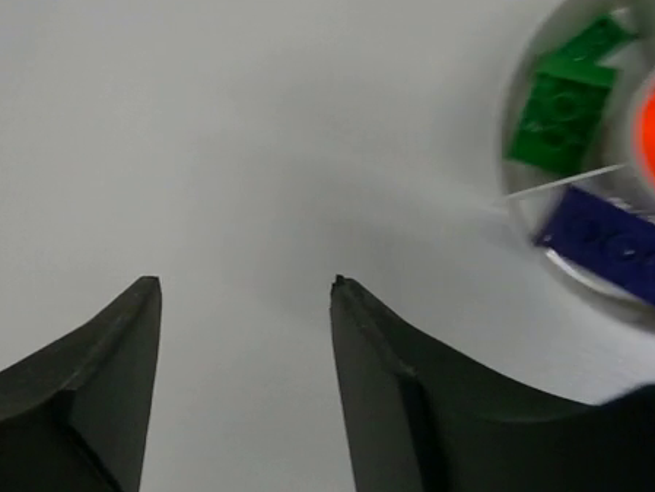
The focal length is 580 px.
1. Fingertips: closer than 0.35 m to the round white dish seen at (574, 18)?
yep
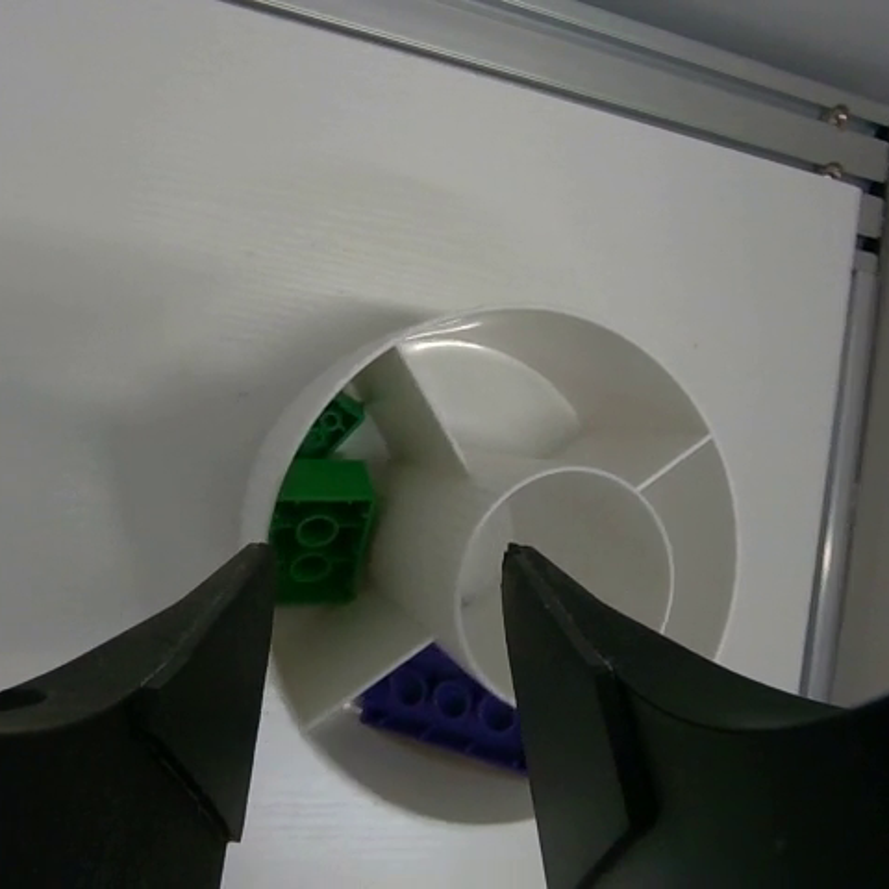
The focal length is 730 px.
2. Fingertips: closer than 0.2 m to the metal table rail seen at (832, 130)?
nope
